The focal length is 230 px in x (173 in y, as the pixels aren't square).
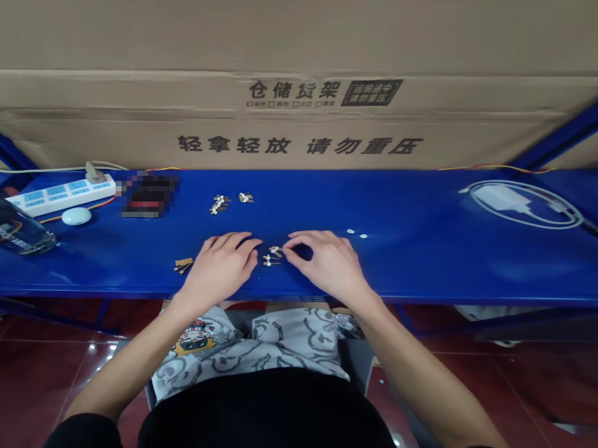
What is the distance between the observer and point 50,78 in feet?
0.955

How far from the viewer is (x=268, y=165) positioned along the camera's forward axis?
56.6 centimetres

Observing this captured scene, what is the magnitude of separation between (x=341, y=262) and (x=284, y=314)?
312 millimetres

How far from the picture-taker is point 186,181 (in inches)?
20.00

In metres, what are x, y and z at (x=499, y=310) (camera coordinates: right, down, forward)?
(0.783, 0.478, 1.216)

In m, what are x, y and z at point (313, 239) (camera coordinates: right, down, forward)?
(0.018, 0.031, 0.352)

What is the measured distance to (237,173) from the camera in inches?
22.68

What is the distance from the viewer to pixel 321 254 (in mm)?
330

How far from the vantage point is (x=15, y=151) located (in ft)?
1.201

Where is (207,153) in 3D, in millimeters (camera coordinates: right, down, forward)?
(-196, -205, 493)

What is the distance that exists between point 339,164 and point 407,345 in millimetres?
477

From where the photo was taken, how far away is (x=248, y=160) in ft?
1.757

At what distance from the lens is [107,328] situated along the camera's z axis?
2.374ft

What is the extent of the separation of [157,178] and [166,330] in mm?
387

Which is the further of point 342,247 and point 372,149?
point 372,149

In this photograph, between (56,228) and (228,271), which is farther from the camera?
(56,228)

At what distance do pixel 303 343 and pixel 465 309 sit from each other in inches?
43.14

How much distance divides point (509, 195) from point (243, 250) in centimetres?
54.5

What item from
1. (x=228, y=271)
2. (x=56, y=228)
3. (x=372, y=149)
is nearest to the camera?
(x=228, y=271)

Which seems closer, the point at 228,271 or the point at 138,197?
the point at 228,271

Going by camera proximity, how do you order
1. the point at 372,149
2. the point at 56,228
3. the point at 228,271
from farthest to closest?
the point at 372,149 > the point at 56,228 > the point at 228,271

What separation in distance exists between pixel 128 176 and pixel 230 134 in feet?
0.874

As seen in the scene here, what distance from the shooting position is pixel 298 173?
621 millimetres
